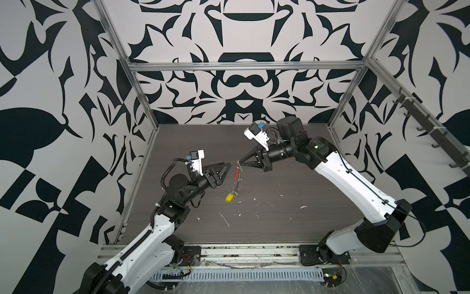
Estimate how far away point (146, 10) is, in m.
0.78
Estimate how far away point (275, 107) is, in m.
1.18
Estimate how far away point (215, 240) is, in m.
0.80
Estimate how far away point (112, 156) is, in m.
0.86
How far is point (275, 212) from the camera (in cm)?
86.8
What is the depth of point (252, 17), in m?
0.80
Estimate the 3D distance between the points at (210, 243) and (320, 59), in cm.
102.5
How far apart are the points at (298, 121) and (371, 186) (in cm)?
23.4
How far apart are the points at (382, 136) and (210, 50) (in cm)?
90.4
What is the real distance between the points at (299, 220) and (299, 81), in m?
0.73
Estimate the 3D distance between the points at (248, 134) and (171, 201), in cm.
33.0
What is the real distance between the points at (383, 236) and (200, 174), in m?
0.52
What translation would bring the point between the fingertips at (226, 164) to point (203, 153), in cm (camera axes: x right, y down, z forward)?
-8.1, -4.5, -5.2
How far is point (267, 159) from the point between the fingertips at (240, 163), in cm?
10.7
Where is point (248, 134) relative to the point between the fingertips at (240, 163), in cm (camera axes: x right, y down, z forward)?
2.5, -9.4, -5.6
